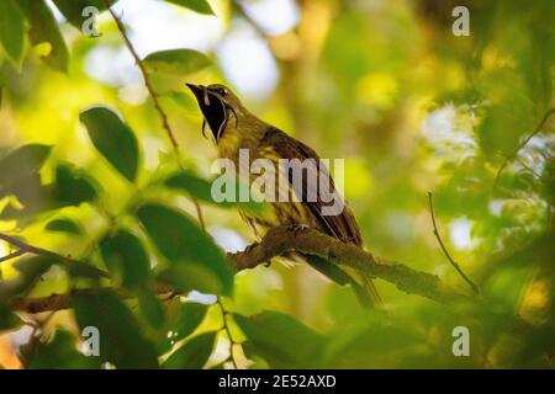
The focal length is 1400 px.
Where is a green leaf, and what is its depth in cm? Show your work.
Location: (206, 191)
Opposite edges: (168, 177), (265, 208)
Apparent span = sqrt((265 - 168)**2 + (208 - 177)**2) = 102 px
Physical span ~ 8.5 cm
Distance from the camera = focal length * physical span / apparent span = 1400 * 8.5 / 102 = 116.7 cm
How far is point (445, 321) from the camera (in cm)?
109.1
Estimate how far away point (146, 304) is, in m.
1.182
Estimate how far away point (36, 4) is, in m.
1.440
